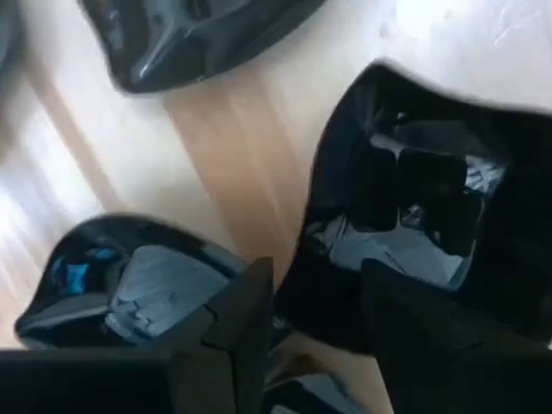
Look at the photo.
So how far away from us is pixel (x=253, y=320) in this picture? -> about 7.2 cm
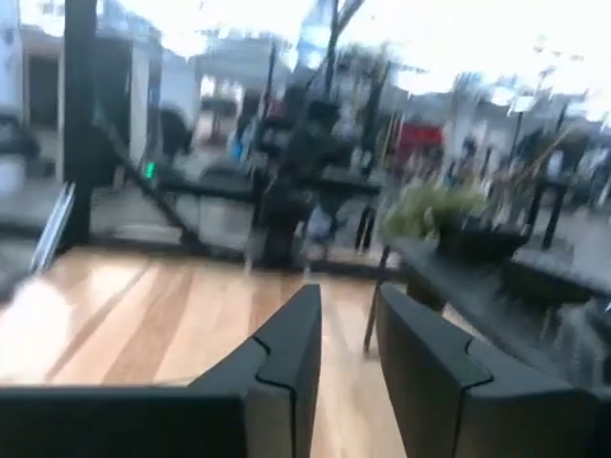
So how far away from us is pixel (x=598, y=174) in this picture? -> about 374.6 cm
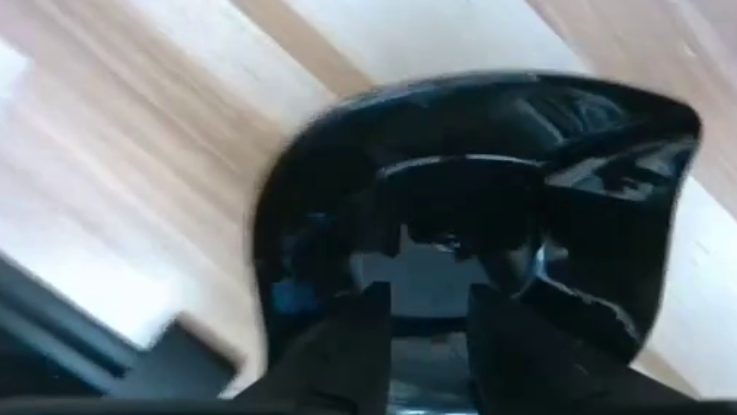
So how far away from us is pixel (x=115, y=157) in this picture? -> about 12.7 cm
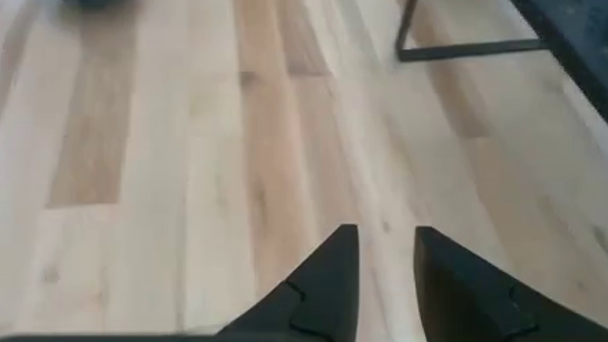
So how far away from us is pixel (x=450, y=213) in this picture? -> about 33.1 cm
